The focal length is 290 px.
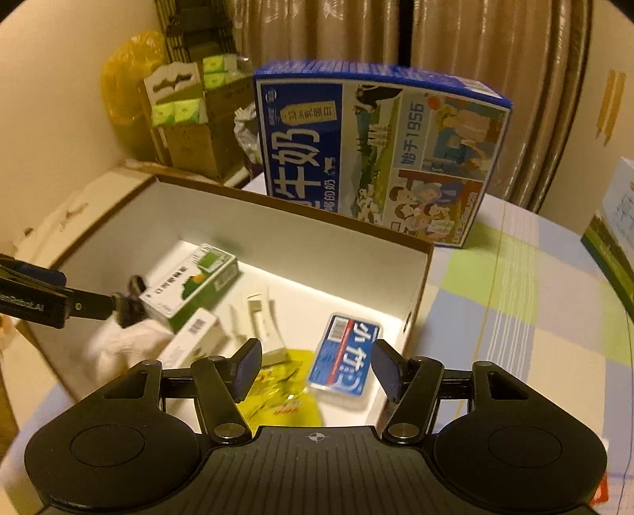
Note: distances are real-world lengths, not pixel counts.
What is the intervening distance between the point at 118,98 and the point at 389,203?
1.393 m

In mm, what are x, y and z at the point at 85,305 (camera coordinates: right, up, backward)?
(-165, -23, -162)

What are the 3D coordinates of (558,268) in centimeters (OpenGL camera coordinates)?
(39.7, 0.9, -37.2)

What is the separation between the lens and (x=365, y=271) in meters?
0.291

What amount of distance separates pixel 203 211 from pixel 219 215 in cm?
2.7

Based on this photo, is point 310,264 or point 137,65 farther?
point 137,65

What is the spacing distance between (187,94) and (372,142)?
119.3 cm

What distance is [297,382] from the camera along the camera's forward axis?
0.266 metres

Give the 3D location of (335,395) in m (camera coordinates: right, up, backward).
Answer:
(0.016, -0.109, -0.248)

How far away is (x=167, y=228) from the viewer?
0.381 metres

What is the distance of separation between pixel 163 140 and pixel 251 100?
0.426 meters

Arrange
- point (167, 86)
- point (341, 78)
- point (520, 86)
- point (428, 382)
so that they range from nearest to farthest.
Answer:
1. point (428, 382)
2. point (341, 78)
3. point (520, 86)
4. point (167, 86)

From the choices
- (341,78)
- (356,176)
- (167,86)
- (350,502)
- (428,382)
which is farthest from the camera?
(167,86)

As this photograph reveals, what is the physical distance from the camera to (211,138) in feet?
3.179

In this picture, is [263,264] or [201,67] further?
[201,67]

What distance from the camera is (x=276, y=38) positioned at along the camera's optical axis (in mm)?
1240

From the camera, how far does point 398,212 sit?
0.365m

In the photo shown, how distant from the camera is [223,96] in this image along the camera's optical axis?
93.9 cm

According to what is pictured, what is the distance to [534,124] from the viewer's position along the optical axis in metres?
0.894

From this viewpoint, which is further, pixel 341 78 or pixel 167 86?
pixel 167 86

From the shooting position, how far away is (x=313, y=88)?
10.11 inches

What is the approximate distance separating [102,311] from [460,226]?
0.413 metres

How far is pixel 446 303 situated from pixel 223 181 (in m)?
1.049
